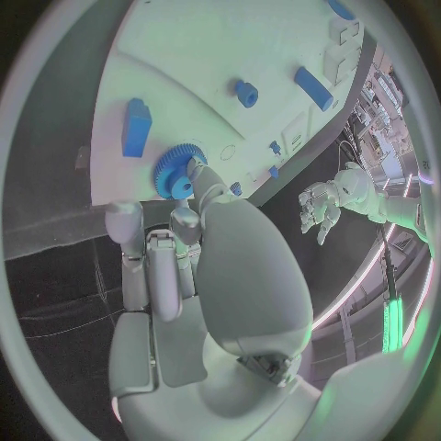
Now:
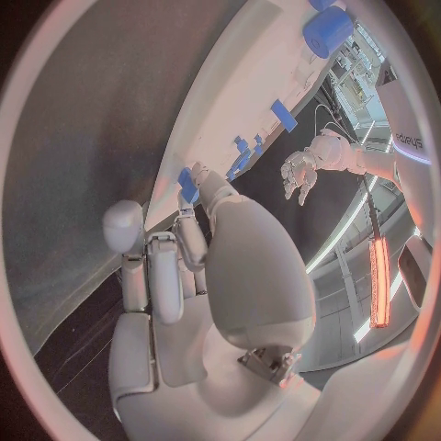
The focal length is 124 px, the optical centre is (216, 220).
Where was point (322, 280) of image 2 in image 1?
[321, 342]
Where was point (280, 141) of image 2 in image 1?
[298, 183]
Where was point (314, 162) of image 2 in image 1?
[338, 197]
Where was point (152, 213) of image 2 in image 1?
[103, 172]
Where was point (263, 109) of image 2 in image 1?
[282, 65]
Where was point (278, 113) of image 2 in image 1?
[304, 84]
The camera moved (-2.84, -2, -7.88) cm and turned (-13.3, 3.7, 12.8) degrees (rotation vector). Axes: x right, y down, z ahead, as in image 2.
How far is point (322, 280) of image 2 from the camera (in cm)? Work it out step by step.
Match in image 1: (321, 342)
Lens distortion: too large to triangulate
Depth by eye ≈ 224.3 cm
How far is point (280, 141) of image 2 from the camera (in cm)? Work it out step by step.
Match in image 1: (298, 183)
Lens distortion: too large to triangulate
Depth by eye ≈ 77.5 cm
